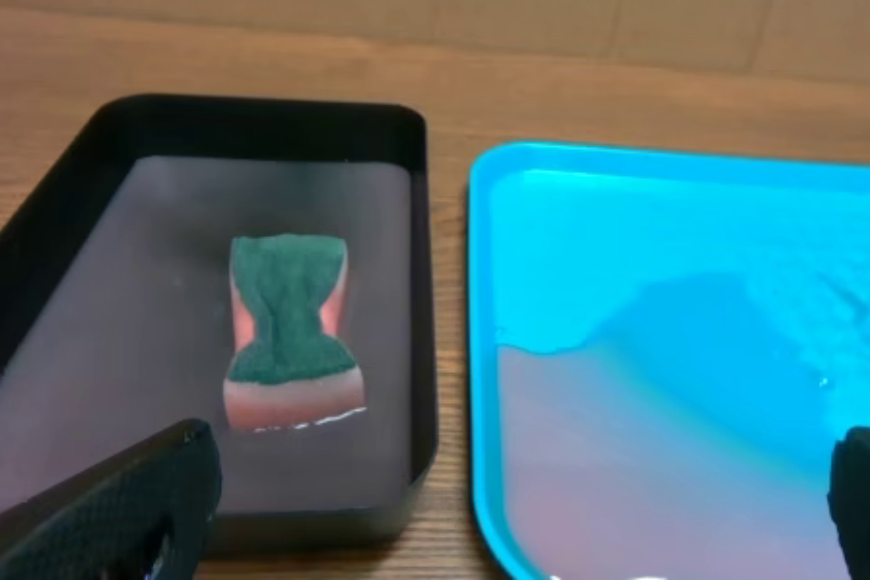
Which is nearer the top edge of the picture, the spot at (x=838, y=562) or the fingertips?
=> The fingertips
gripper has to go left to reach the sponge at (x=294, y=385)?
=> Yep
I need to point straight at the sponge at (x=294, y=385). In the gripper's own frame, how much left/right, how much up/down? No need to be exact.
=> 9cm left, 9cm down
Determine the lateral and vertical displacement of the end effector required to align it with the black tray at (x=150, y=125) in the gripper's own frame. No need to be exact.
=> 23cm left, 4cm down
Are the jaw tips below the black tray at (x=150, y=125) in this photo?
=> Yep
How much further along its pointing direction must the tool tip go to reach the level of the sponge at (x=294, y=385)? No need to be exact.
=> 12cm
